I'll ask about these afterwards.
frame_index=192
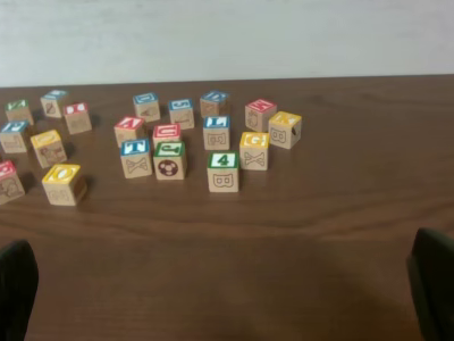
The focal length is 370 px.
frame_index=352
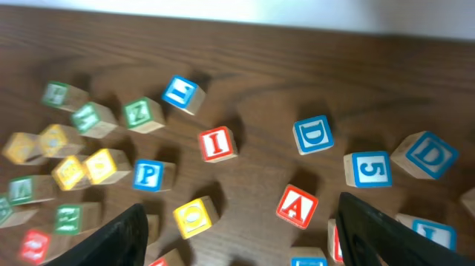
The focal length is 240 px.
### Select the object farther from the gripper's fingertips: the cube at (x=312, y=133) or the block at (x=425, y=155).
The block.

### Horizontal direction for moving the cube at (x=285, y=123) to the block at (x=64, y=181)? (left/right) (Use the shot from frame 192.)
Left.

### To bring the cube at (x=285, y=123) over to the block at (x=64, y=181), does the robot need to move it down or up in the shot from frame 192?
Down.

